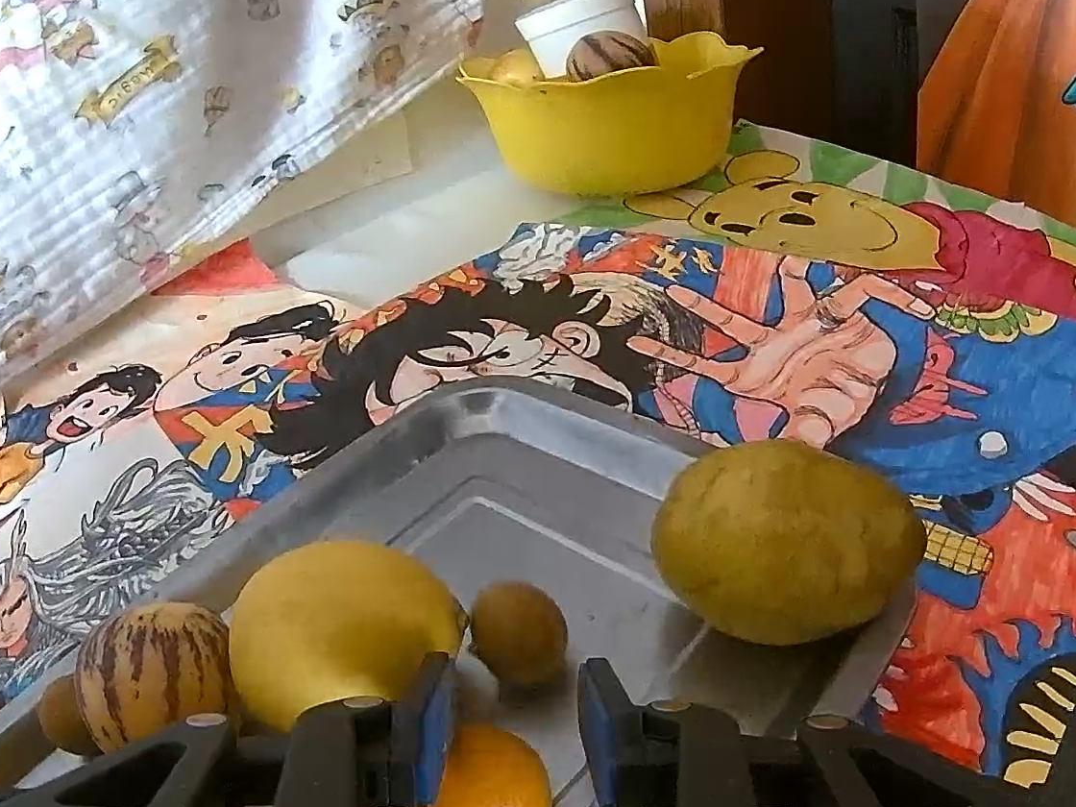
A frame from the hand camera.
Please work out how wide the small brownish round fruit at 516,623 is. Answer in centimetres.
2.5
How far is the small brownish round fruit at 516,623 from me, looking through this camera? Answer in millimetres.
181
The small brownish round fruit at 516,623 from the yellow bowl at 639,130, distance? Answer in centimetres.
35.6
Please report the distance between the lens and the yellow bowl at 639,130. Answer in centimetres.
40.4
